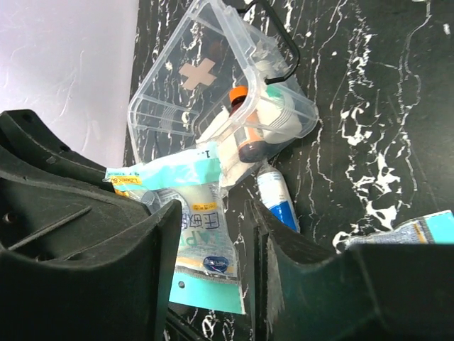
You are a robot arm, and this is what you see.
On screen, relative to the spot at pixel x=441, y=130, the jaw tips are lower.
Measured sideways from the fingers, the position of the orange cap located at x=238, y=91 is 3 centimeters right.
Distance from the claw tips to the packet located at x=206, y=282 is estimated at 5 centimeters.
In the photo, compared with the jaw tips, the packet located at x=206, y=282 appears lower.
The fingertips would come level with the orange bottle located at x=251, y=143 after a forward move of 16 centimeters.
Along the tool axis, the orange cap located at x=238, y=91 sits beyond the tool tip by 24 centimeters.
